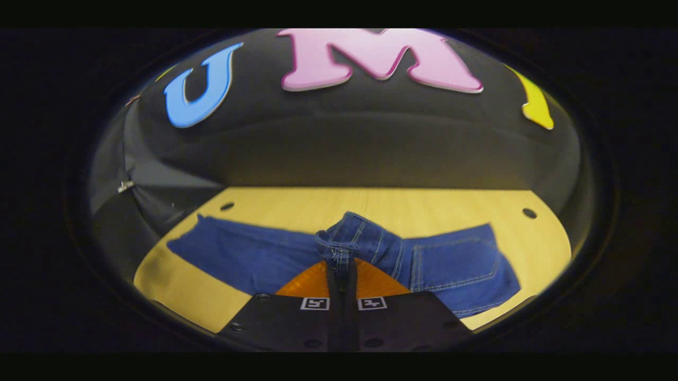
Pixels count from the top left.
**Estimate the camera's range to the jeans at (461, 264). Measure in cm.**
17.0

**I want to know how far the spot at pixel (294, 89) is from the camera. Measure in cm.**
27.0

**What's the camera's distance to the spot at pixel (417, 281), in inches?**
7.0

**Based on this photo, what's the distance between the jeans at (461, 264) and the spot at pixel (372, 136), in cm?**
31.6

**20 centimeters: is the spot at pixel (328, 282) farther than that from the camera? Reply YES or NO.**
NO.

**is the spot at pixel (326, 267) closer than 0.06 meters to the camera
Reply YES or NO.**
NO.

